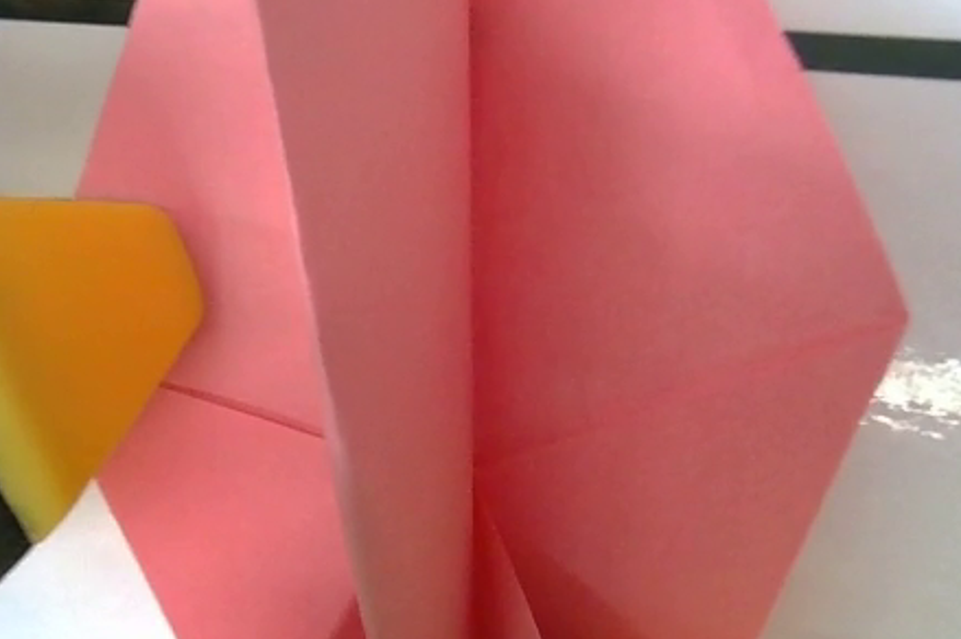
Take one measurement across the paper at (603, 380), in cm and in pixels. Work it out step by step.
Actual size ≈ 8.3 cm
Edge pixels: (171, 380), (874, 380)
Apparent size = 874 − 171 = 703 px
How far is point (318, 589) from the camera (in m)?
0.107
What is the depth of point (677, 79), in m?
0.087
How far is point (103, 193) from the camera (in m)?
0.115
